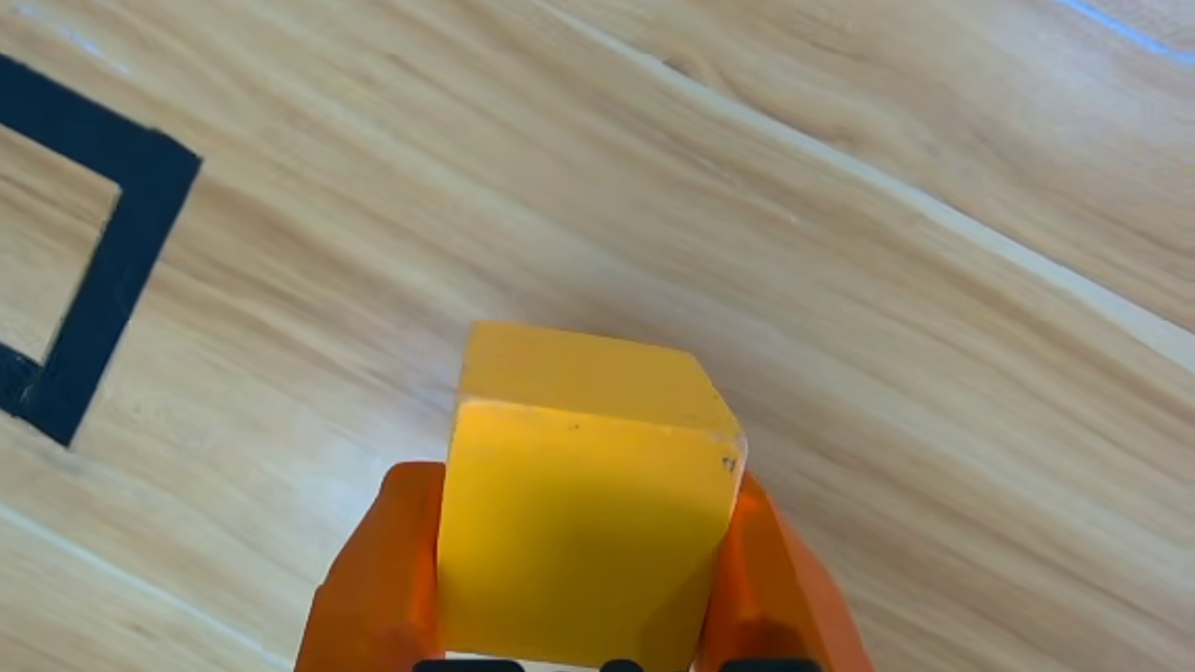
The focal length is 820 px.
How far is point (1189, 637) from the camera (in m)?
0.245
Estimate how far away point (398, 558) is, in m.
0.118
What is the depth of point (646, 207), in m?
0.242
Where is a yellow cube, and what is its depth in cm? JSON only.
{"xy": [596, 446], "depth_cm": 11.8}
